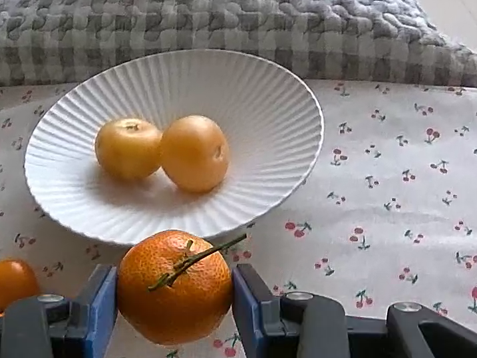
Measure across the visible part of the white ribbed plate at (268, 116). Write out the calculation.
Actual size ≈ 20.8 cm
Edge pixels: (25, 159), (322, 133)
Apparent size = √((322 − 25)² + (159 − 133)²) = 298 px
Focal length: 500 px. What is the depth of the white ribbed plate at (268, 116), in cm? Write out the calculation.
Distance from the camera = focal length × actual size / apparent size = 500 × 20.8 / 298 = 34.9 cm
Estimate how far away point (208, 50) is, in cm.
41.7
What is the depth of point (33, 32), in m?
0.482
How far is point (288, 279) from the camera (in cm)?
29.2
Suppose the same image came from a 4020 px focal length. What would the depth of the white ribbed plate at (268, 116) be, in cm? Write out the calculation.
Distance from the camera = focal length × actual size / apparent size = 4020 × 20.8 / 298 = 280.6 cm
